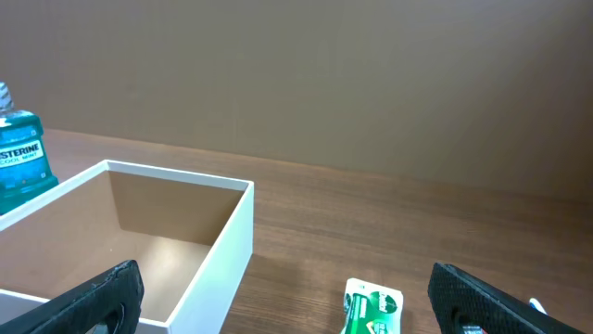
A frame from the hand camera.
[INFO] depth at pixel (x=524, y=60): 50 cm
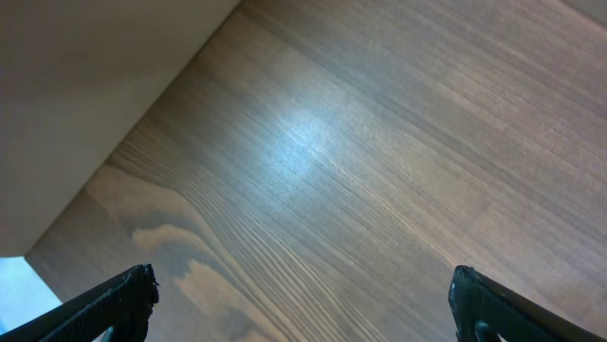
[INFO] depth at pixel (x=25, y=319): 48 cm
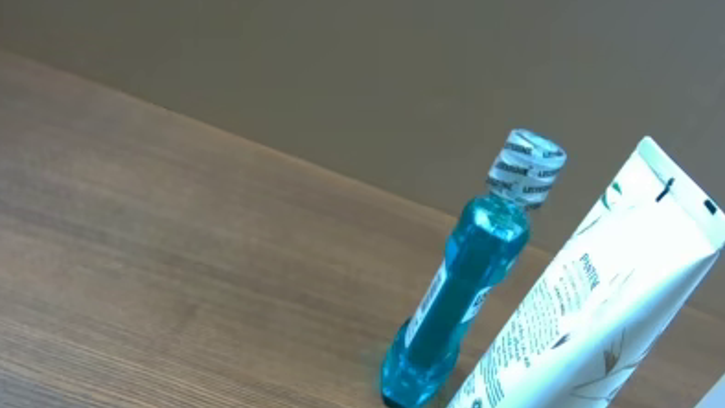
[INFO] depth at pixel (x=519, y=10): 55 cm
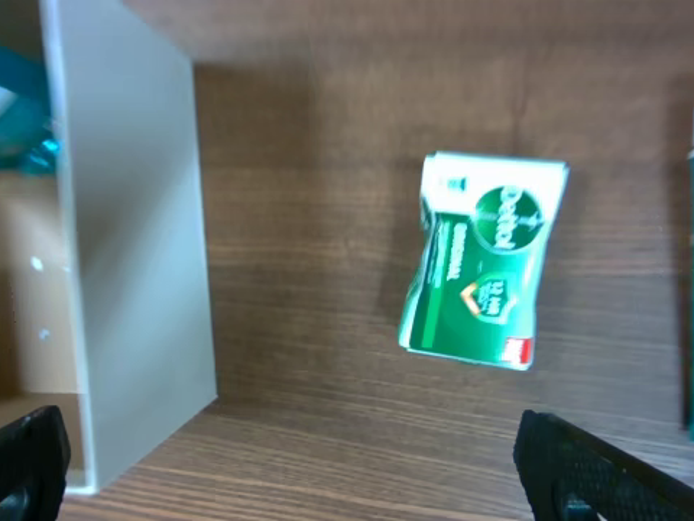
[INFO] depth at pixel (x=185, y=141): 23 cm
